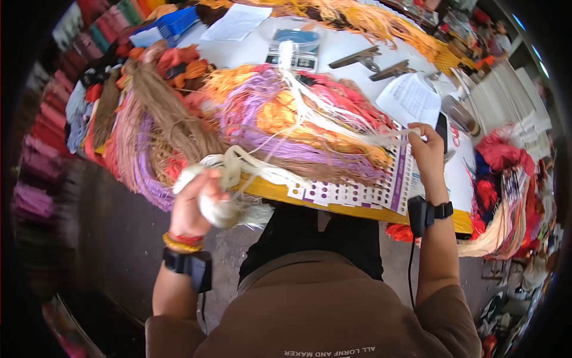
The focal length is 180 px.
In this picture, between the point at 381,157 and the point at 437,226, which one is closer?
the point at 437,226

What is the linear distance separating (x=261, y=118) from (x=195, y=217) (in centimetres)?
24.6

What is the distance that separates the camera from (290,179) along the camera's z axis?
375 millimetres

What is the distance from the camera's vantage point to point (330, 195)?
0.38m

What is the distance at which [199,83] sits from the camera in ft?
1.34

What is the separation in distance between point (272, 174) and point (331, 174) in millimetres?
124

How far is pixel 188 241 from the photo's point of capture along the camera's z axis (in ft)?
0.79

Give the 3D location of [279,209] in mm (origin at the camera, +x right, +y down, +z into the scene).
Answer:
(-29, 89, 587)

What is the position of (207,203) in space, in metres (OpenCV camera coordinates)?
(-0.120, 0.033, 0.253)

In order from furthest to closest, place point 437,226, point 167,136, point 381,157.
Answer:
point 381,157 > point 167,136 > point 437,226

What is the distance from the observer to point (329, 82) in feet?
1.41

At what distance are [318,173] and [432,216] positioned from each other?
0.790 ft

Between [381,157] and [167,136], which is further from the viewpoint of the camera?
[381,157]

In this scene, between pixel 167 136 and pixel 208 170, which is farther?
pixel 167 136

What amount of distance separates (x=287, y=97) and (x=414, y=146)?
27.8 cm

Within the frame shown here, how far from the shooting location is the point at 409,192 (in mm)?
389

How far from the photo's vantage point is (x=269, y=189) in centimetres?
37.5

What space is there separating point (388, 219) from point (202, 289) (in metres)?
0.40

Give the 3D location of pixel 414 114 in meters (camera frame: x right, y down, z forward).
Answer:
(0.398, -0.211, 0.452)

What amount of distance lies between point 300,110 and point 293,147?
8.3cm

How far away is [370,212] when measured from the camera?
37.3 cm

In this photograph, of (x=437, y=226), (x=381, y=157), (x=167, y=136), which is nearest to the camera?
(x=437, y=226)

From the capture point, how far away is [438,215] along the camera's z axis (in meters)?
0.23
